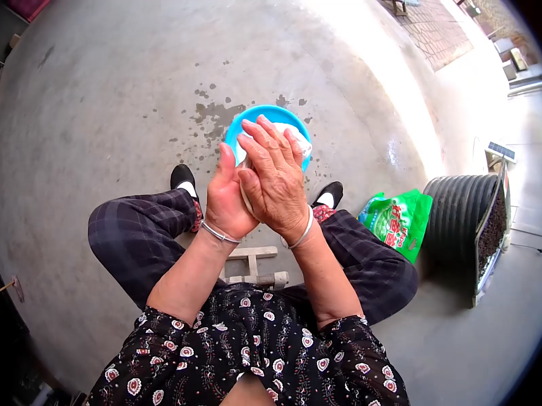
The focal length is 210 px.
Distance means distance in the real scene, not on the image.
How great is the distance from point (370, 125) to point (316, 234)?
2.303ft

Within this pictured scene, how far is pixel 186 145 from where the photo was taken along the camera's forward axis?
654mm

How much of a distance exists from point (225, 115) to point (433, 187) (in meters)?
1.000

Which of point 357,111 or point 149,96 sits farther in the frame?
point 357,111

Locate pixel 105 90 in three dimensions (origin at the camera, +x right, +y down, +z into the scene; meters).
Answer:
(-0.663, -0.470, 0.559)

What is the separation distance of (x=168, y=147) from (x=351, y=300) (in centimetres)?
69.7

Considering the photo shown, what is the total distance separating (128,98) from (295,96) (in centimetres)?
64.0

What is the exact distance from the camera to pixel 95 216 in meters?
0.227

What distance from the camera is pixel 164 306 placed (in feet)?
0.838

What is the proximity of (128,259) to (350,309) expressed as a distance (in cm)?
34.6

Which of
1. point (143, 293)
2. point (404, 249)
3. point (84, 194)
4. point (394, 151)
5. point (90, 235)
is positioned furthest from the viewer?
point (394, 151)

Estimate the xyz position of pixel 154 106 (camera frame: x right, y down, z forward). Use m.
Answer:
(-0.416, -0.356, 0.618)

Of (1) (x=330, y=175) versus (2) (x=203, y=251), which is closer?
(2) (x=203, y=251)

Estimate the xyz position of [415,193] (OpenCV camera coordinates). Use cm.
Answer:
(46.5, -2.9, 55.4)

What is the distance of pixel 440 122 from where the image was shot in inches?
34.62

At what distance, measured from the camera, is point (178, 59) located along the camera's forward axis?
1.986ft

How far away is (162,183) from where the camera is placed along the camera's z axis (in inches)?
25.61

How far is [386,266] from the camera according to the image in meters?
0.365

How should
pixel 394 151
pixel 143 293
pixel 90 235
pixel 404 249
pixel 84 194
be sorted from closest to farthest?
pixel 90 235 → pixel 143 293 → pixel 404 249 → pixel 84 194 → pixel 394 151

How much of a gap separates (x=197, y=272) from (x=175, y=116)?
596 millimetres

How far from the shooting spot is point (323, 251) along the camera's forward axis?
0.281 m

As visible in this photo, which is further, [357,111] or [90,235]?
[357,111]

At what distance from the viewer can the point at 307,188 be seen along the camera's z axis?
749 mm
